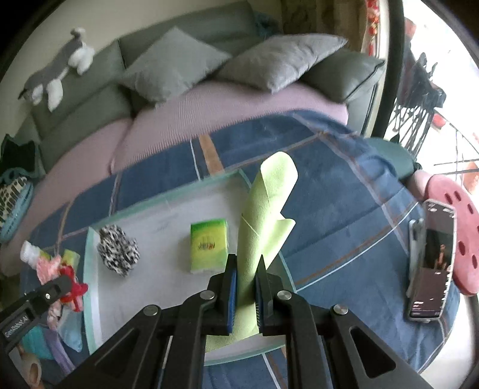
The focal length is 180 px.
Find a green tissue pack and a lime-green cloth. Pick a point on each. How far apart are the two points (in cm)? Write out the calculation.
Green tissue pack: at (210, 234), depth ≈ 22.0 cm
Lime-green cloth: at (263, 231), depth ≈ 10.5 cm
Offset in the image plane ≈ 5.4 cm
Depth offset = 22.0 - 10.5 = 11.5 cm
Straight-line distance = √(offset in the image plane² + depth offset²) = √(5.4² + 11.5²) = 12.7 cm
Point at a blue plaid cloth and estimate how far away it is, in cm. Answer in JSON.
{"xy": [345, 251], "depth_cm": 20.1}
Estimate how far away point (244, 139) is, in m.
0.354
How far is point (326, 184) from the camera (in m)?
0.253
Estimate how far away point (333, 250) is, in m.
0.204
